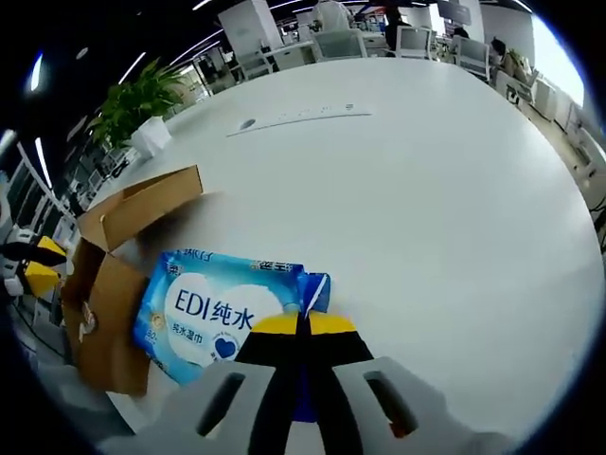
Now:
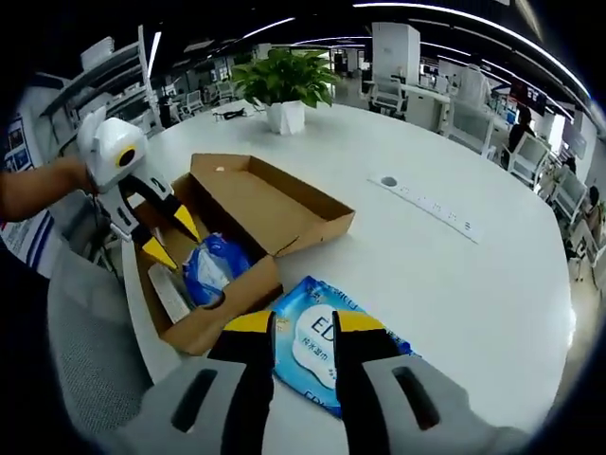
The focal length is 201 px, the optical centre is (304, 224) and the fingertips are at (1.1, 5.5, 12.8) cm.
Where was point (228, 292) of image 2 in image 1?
[94, 308]
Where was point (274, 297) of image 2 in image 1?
[143, 293]
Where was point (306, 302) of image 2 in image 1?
[168, 282]
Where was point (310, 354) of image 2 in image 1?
[184, 342]
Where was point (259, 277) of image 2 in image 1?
[113, 279]
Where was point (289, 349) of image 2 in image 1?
[169, 346]
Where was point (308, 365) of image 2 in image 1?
[189, 356]
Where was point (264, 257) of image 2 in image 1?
[104, 258]
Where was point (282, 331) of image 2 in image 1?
[161, 328]
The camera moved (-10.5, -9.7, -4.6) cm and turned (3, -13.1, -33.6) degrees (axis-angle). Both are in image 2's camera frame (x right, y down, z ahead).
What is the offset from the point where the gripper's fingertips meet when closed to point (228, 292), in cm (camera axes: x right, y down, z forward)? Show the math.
Same point in image 1: (94, 308)
Lens distortion: too large to triangulate
Depth by eye ~ 18.1 cm
Right of the camera ~ -7.5 cm
Down from the camera ~ 6.7 cm
From the fingertips = (right, down, depth) - fingertips = (-7.5, 6.7, 18.1) - (1.1, 5.5, 12.8) = (-8.6, 1.2, 5.3) cm
Between the fingers? no
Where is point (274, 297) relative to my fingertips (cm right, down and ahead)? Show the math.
Same point in image 1: (143, 293)
Lens distortion: too large to triangulate
Depth by eye ~ 24.7 cm
Right of the camera ~ -3.9 cm
Down from the camera ~ 9.4 cm
From the fingertips = (right, down, depth) - fingertips = (-3.9, 9.4, 24.7) - (1.1, 5.5, 12.8) = (-5.0, 3.9, 11.9) cm
Between the fingers? no
